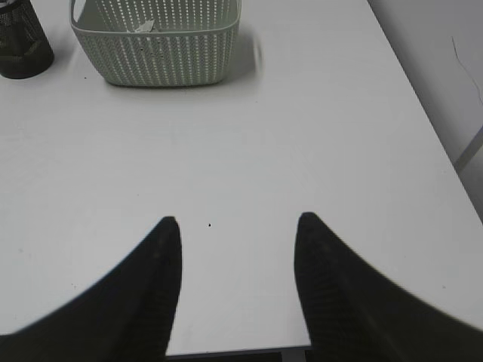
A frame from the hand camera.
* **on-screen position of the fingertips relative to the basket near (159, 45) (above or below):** below
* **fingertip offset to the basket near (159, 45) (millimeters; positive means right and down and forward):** -87, -23, +356
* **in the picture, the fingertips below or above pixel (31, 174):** below
